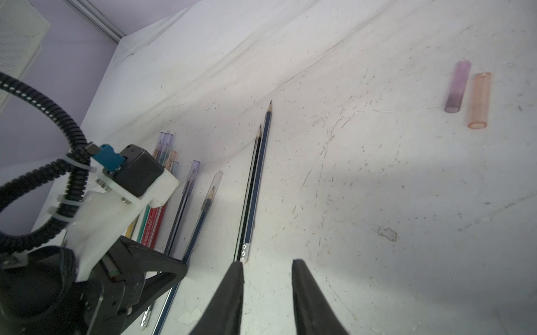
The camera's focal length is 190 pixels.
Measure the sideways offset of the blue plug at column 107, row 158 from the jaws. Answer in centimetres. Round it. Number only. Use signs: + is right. -12
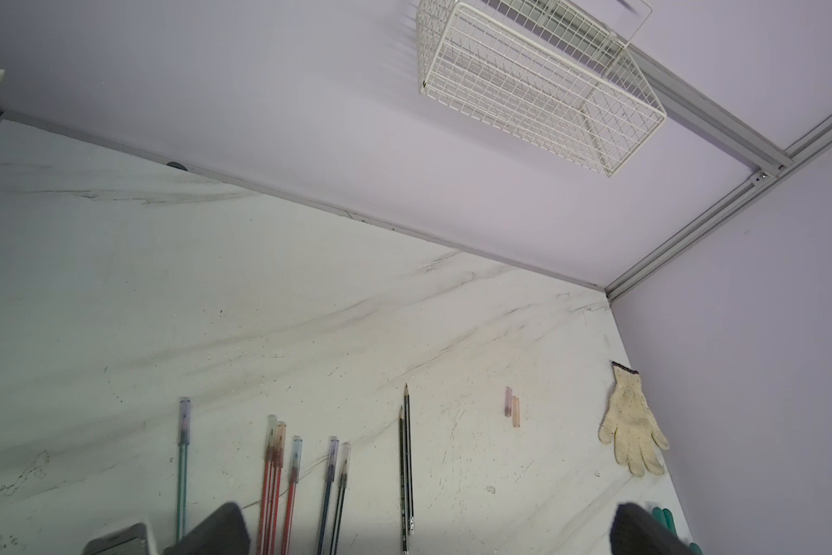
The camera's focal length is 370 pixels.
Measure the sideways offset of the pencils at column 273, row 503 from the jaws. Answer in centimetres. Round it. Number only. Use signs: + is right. -18
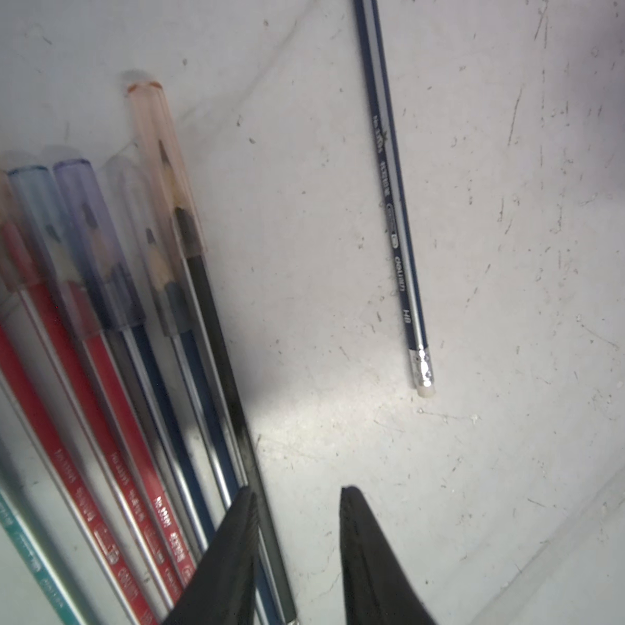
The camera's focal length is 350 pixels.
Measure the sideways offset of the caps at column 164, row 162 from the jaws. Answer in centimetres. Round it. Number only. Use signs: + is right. -4
